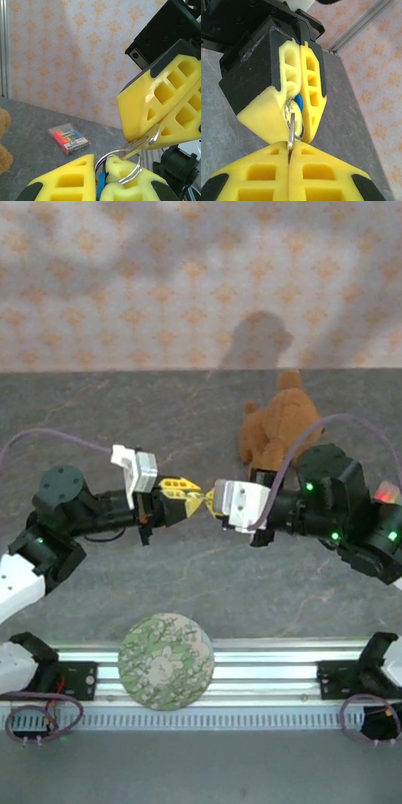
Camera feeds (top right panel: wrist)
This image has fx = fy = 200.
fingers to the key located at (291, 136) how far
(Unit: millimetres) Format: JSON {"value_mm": 10}
